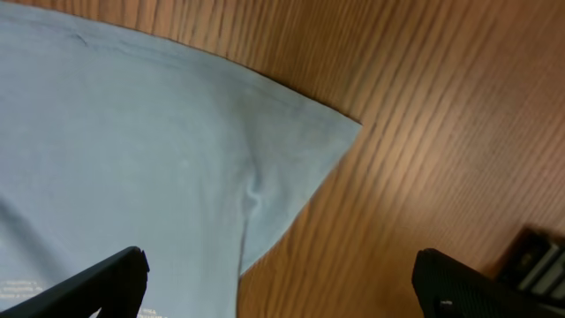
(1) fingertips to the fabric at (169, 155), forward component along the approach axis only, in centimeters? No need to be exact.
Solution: 12 cm.
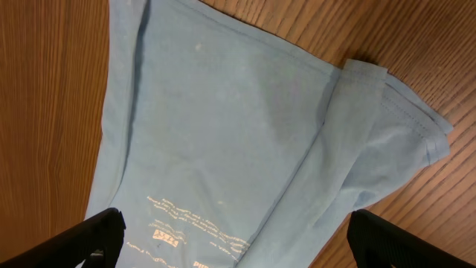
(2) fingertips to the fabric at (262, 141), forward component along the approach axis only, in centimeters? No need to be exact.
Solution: 16 cm.
